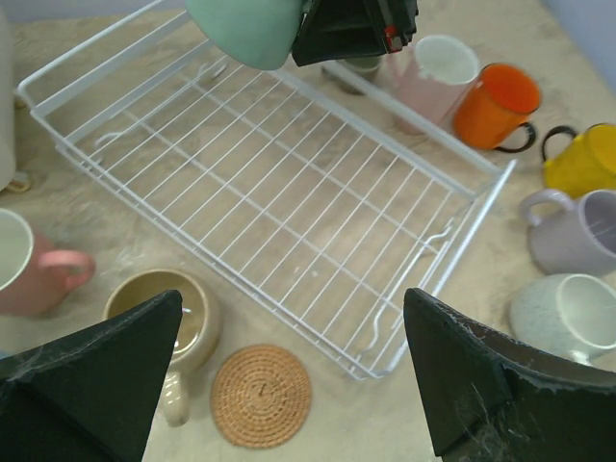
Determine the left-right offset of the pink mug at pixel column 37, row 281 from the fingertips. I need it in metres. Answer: Left 0.23 m.
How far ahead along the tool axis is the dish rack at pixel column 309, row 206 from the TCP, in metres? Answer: 0.26 m.
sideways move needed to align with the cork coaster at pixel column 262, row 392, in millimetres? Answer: Left 43 mm.
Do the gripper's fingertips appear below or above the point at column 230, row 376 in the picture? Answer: Above.
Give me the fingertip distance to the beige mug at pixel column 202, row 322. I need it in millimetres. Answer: 196 mm.
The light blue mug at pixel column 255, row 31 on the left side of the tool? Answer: Yes.
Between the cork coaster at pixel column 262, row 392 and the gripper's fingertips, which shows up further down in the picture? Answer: The cork coaster at pixel column 262, row 392.
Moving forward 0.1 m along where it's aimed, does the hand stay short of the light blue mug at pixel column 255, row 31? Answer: Yes.
